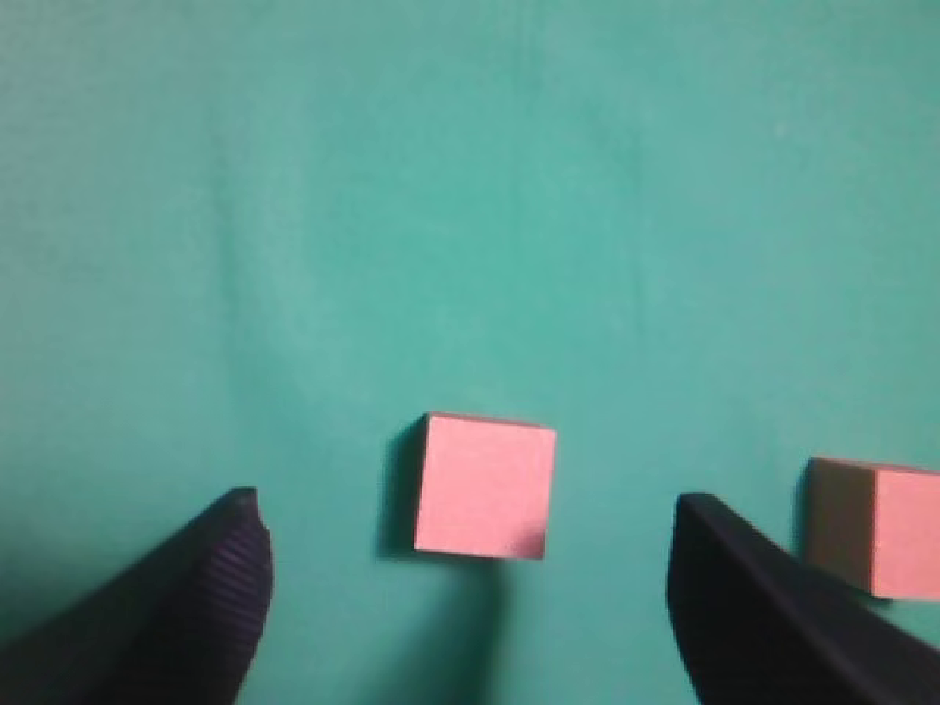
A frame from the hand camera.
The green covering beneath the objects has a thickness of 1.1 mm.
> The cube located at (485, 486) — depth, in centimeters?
About 15.8cm.
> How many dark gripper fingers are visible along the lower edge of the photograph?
Two dark gripper fingers are visible.
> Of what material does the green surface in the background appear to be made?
Fabric or cloth
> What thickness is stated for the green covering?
1.1 mm
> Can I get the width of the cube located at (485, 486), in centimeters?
About 2.9cm.
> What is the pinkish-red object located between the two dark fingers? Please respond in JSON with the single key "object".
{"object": "cube"}
